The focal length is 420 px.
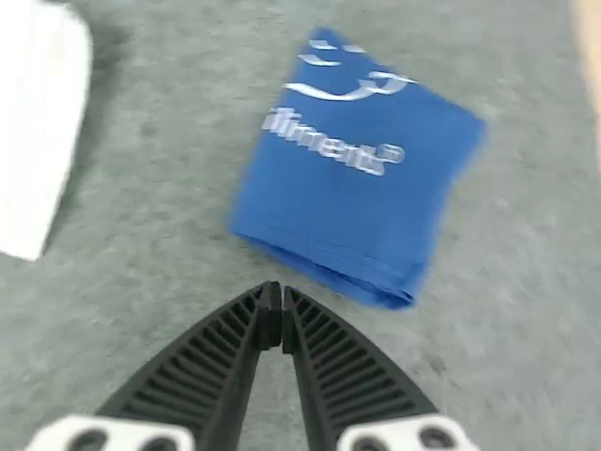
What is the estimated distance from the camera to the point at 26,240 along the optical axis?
251 millimetres

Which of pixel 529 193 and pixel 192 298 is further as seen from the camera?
pixel 529 193

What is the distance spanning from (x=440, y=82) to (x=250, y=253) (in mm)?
202

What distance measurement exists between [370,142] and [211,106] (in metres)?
0.11

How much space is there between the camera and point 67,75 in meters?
0.26

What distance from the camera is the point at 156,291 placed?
0.28 metres

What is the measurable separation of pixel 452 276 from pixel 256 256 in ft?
0.49

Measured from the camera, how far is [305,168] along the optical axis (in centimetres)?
27.3

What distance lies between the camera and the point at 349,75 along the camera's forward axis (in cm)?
28.8

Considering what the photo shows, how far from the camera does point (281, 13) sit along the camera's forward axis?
0.31 metres

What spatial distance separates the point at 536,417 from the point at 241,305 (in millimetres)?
318

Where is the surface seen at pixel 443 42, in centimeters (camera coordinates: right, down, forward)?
(10.8, -14.7, 34.1)

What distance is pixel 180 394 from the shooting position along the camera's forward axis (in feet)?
0.28

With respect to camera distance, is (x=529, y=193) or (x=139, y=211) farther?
(x=529, y=193)

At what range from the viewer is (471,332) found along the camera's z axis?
324 mm

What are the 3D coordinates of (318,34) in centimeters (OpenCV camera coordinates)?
(0.7, -13.1, 29.0)

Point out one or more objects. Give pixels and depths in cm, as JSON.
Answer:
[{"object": "blue shirt", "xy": [356, 170], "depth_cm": 28.1}]

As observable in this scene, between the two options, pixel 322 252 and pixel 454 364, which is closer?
pixel 322 252
